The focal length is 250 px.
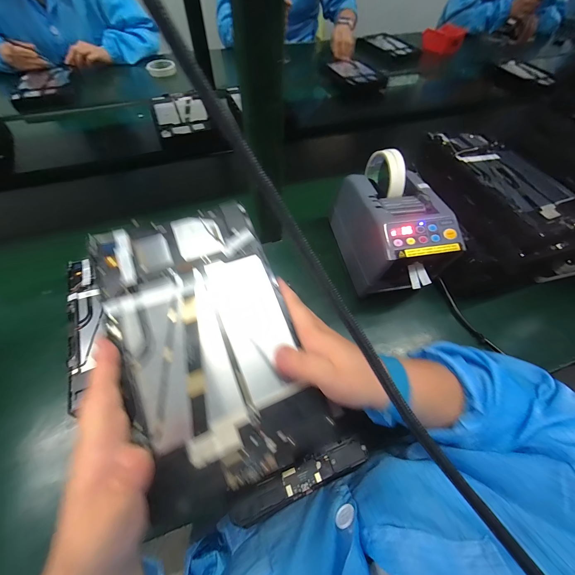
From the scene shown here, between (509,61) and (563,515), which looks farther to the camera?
(509,61)

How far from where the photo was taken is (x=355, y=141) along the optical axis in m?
1.06

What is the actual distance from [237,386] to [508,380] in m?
0.25

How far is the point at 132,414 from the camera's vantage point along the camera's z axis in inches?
7.60

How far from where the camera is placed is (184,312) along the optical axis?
8.95 inches

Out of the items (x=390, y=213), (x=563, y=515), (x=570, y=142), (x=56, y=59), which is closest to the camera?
(x=563, y=515)

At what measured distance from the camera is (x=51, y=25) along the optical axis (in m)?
0.86

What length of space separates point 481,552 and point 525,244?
34.6 cm

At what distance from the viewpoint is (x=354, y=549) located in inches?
7.11

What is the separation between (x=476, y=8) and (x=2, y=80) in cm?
197.9

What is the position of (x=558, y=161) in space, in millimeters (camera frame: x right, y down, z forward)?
(437, -203, 409)

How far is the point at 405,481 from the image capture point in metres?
0.22

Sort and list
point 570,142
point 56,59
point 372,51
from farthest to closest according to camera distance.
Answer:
point 372,51, point 56,59, point 570,142

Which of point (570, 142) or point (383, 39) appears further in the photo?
point (383, 39)

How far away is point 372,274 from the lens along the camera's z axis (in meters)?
0.35

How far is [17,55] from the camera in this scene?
2.521ft

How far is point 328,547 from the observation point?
0.655 ft

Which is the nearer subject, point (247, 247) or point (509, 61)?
point (247, 247)

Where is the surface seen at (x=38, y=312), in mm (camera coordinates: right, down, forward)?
(-533, 53, 543)

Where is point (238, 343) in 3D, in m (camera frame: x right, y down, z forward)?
(-0.043, 0.050, 0.225)

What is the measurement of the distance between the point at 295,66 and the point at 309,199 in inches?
25.28

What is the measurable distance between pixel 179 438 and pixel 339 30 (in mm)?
1285

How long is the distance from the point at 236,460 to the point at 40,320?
0.61 m
